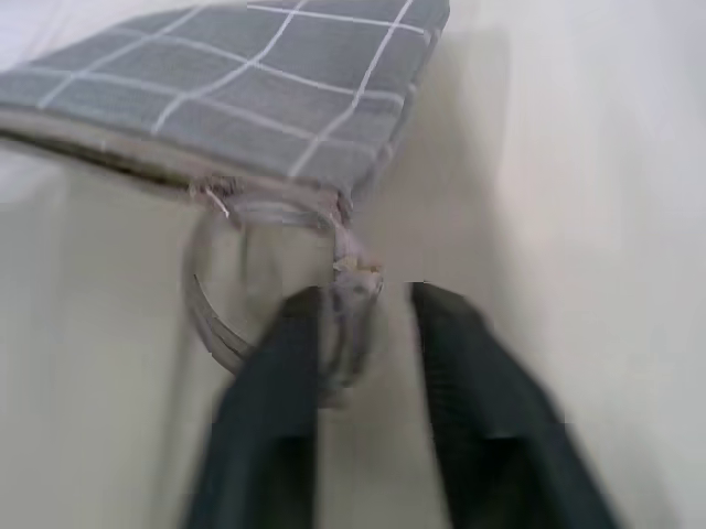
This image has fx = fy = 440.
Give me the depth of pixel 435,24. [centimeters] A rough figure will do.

16 centimeters

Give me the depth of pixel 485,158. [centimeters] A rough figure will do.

16 centimeters

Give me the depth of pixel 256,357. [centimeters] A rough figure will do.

7 centimeters

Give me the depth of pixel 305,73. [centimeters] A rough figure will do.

13 centimeters

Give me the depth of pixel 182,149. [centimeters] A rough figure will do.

10 centimeters

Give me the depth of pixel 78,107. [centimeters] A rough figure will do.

10 centimeters

